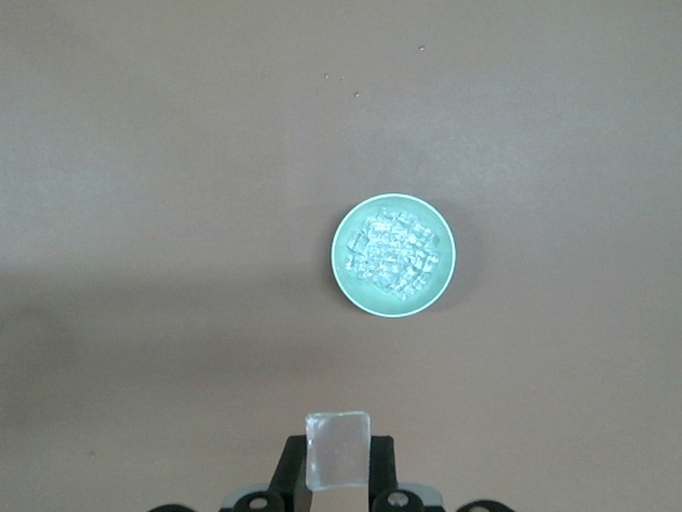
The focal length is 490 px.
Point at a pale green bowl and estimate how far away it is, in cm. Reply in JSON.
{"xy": [394, 255], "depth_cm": 55.7}
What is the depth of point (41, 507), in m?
0.637
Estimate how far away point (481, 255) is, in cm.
58.0
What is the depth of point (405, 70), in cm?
54.7
